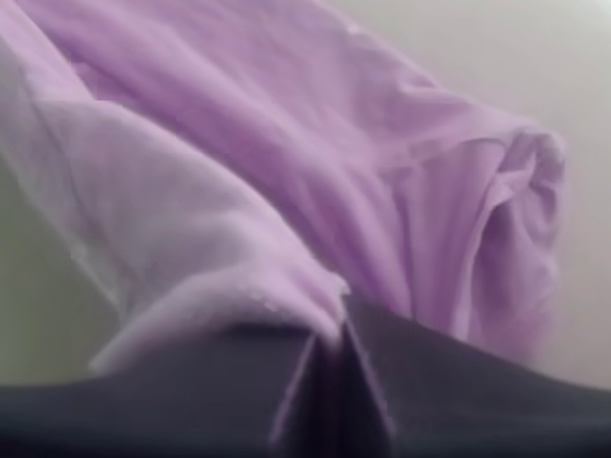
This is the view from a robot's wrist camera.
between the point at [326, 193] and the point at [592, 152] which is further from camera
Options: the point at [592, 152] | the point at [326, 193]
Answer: the point at [592, 152]
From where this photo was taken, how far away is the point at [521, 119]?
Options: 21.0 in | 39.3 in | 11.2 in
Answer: 11.2 in
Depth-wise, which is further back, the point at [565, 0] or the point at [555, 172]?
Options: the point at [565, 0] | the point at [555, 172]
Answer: the point at [565, 0]
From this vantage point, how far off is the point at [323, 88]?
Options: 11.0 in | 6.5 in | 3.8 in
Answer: 11.0 in
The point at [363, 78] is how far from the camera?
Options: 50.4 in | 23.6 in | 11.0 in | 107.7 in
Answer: 11.0 in
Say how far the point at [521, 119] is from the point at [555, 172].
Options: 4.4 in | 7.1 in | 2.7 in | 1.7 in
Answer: 1.7 in
